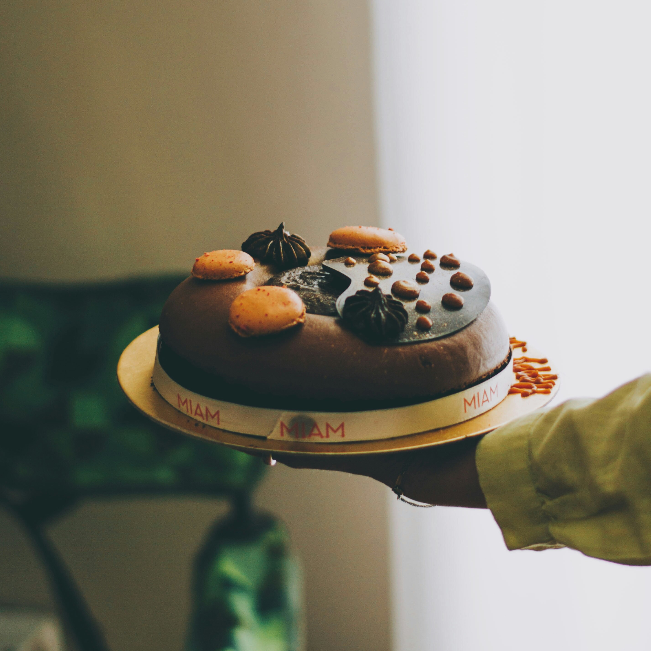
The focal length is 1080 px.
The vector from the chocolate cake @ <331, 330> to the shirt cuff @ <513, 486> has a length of 12 centimetres.
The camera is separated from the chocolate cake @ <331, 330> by 45 centimetres.
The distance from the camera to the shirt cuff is 50 centimetres.
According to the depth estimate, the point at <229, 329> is 46 centimetres from the camera.
